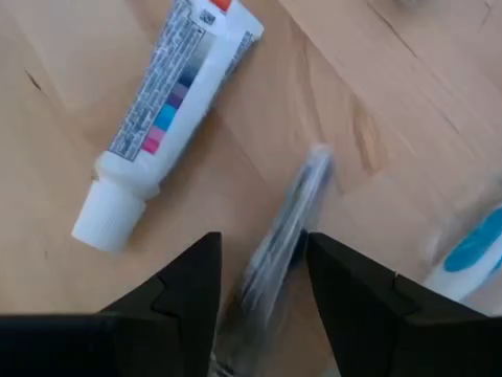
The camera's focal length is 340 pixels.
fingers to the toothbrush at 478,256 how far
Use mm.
63
